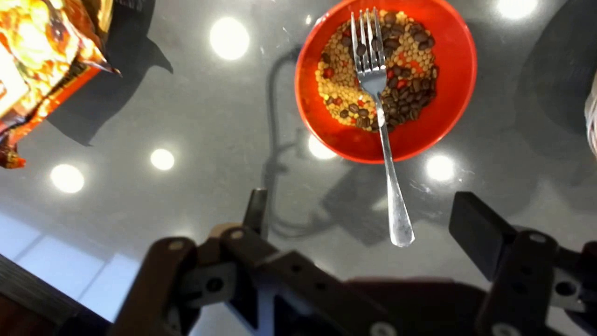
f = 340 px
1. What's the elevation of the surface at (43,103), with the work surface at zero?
10.0 centimeters
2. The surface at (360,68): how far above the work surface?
1.9 centimeters
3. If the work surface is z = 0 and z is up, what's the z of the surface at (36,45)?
9.0 centimeters
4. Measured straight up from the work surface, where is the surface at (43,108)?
10.0 centimeters
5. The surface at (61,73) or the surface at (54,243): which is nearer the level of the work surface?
the surface at (54,243)
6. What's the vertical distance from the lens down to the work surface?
32.4 centimeters
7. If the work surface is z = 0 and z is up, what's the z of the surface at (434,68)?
1.7 centimeters
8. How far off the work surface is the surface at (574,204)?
0.0 centimeters
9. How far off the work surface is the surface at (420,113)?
1.8 centimeters
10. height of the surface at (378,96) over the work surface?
2.6 centimeters
